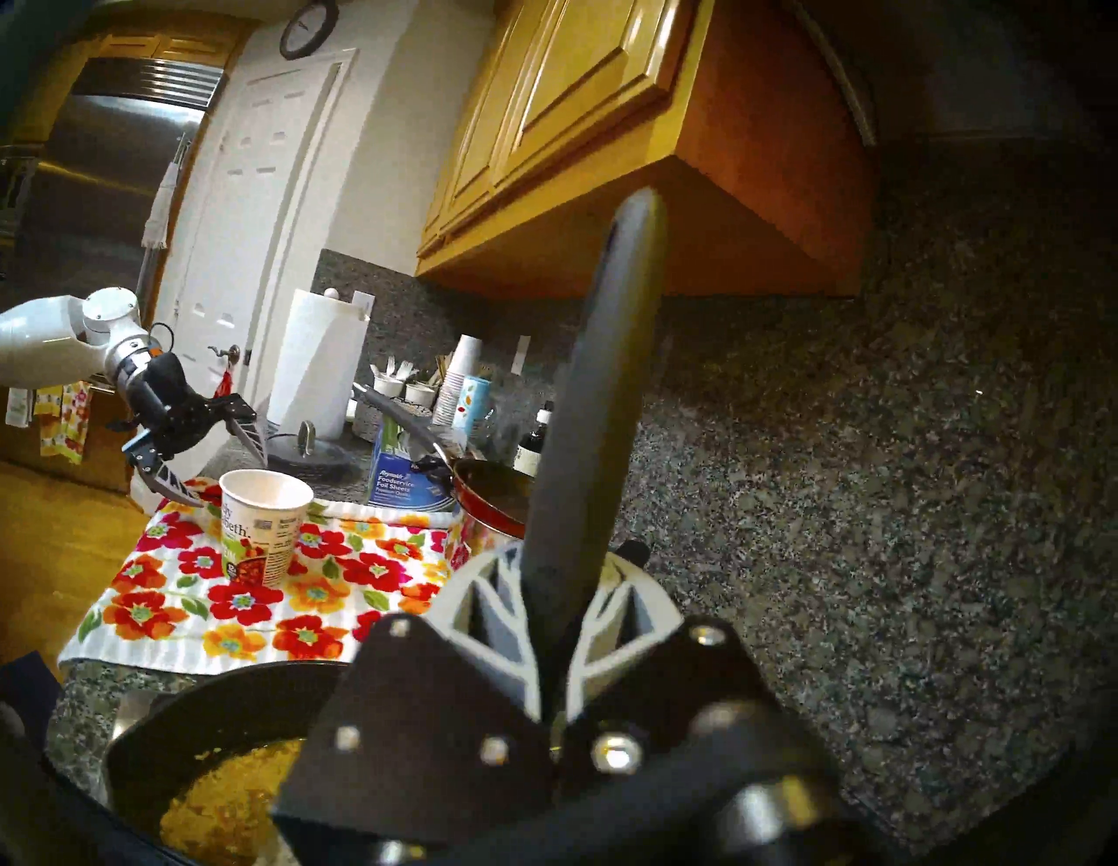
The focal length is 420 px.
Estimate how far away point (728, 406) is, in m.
0.547
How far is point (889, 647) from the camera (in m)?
0.323
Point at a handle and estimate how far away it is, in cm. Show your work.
Pixel: (584, 464)
Edge pixels: (547, 438), (628, 459)
Apparent size = √((628 - 547)² + (459 - 438)²) = 84 px
Actual size ≈ 1.7 cm
Depth = focal length · actual size / apparent size = 420 · 1.7 / 84 = 8.5 cm
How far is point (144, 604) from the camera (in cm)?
28.7
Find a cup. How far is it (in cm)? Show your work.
Pixel: (262, 491)
Edge pixels: (221, 517), (295, 537)
Apparent size = √((295 - 221)² + (537 - 517)²) = 77 px
Actual size ≈ 7.1 cm
Depth = focal length · actual size / apparent size = 420 · 7.1 / 77 = 38.7 cm
